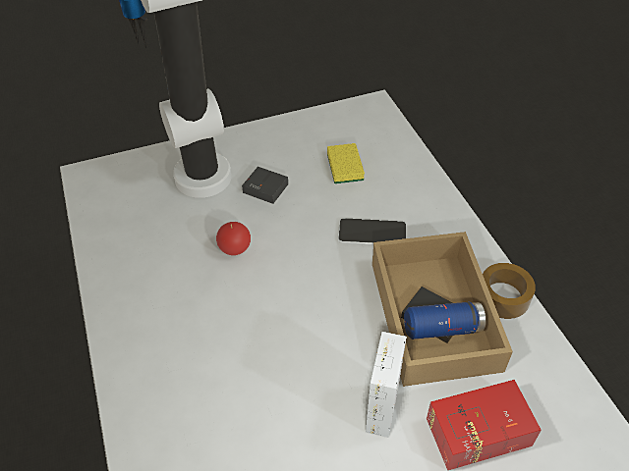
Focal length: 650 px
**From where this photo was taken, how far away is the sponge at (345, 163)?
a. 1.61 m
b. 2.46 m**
a. 1.61 m

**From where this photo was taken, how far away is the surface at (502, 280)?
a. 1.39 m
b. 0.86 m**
a. 1.39 m

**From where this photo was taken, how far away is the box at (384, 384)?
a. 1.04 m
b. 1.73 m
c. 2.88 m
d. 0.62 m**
a. 1.04 m

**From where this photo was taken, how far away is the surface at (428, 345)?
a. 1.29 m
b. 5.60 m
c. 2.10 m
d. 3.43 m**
a. 1.29 m

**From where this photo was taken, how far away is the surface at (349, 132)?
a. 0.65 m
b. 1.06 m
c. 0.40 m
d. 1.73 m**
d. 1.73 m

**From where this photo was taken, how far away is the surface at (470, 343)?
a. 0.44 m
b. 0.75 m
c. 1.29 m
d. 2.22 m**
c. 1.29 m

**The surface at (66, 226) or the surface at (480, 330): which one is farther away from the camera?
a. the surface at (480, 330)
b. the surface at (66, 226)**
b. the surface at (66, 226)

